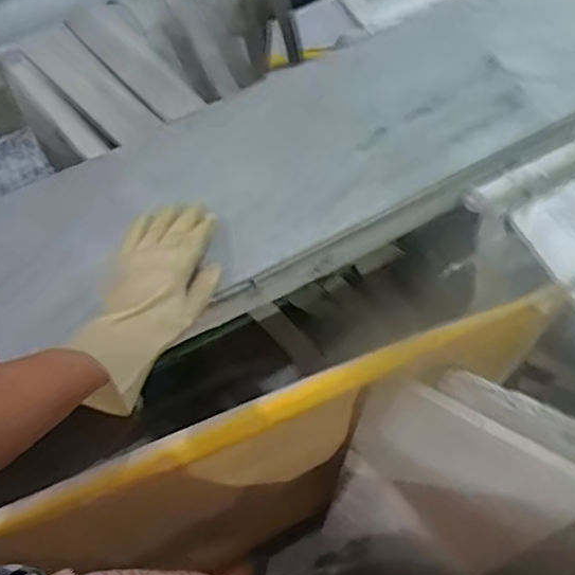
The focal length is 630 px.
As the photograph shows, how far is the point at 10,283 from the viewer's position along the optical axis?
63.8cm

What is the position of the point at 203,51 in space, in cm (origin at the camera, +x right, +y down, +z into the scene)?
(-15.8, -45.6, 131.7)

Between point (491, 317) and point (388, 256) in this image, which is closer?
point (491, 317)

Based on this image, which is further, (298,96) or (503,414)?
(298,96)

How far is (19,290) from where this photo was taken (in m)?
0.64

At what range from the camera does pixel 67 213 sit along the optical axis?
0.66 m

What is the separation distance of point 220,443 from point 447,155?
39.0 centimetres

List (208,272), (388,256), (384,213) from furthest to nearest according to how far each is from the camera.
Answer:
1. (388,256)
2. (384,213)
3. (208,272)

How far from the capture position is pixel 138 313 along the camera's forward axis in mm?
549

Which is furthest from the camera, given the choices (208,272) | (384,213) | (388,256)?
(388,256)

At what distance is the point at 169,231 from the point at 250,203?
9.1 centimetres

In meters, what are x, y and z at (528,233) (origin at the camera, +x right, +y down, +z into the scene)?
(0.277, -0.062, 0.715)

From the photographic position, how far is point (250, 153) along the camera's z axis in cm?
68.8

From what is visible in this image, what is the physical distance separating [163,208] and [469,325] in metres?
0.33

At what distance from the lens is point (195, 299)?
23.20 inches

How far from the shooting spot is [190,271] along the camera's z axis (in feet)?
1.95

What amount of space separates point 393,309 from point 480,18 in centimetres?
39.7

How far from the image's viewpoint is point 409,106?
0.71 metres

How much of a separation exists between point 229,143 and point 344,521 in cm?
69.8

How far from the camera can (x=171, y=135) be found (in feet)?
2.32

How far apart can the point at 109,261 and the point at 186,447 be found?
195mm

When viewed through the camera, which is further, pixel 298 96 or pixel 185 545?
pixel 185 545

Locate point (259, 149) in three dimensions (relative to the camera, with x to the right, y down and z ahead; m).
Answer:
(-0.027, -0.143, 0.693)
